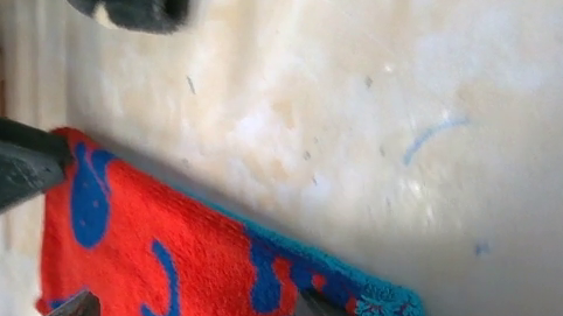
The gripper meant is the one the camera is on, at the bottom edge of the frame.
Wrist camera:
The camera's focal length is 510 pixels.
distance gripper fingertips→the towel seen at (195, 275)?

1.5 inches

